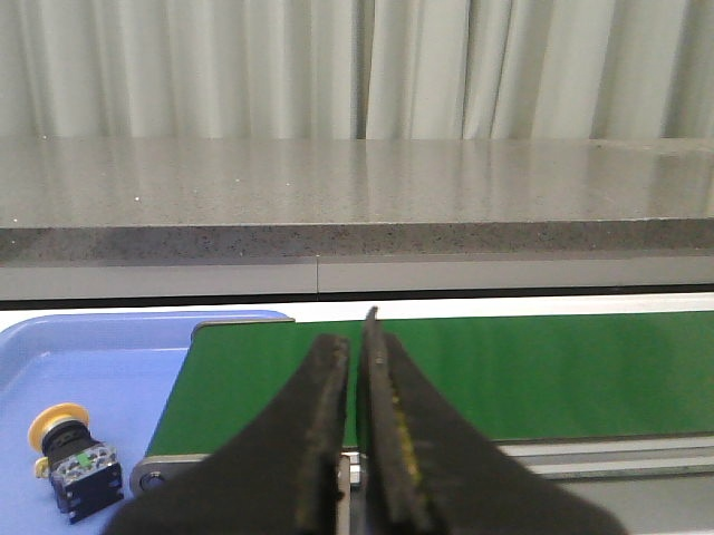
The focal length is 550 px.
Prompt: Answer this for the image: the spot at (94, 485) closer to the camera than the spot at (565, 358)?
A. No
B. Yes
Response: B

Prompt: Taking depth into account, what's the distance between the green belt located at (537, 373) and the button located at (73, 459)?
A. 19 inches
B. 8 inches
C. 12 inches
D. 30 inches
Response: C

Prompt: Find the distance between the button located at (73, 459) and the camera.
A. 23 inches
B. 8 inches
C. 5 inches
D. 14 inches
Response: D

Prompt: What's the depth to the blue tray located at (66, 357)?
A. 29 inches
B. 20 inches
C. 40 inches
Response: B

